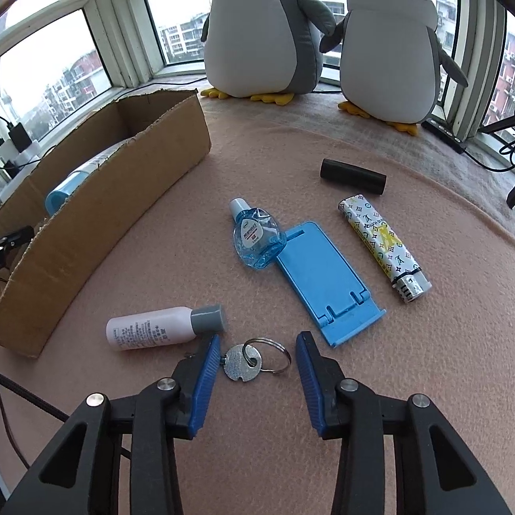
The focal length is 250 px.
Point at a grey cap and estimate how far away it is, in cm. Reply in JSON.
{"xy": [208, 319], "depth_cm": 12.2}
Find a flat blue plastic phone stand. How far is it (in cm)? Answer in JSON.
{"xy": [325, 277], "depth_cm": 13.8}
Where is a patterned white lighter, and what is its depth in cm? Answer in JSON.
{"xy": [385, 248], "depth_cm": 13.5}
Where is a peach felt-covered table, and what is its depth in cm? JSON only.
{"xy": [434, 357], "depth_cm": 11.0}
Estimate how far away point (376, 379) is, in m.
0.111
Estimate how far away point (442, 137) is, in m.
0.210
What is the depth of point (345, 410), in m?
0.068
